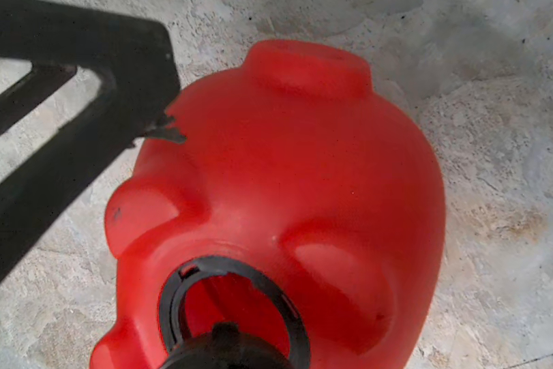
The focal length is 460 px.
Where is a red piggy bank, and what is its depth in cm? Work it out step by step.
Pixel: (277, 220)
Edges: (127, 180), (419, 333)
Size in the image = √((419 - 127)² + (333 - 180)²) = 330 px
Physical size ≈ 8.4 cm
Distance = focal length · physical size / size in the image = 460 · 8.4 / 330 = 11.7 cm
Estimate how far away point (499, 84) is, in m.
0.185
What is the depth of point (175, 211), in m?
0.113
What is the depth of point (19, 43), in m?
0.076
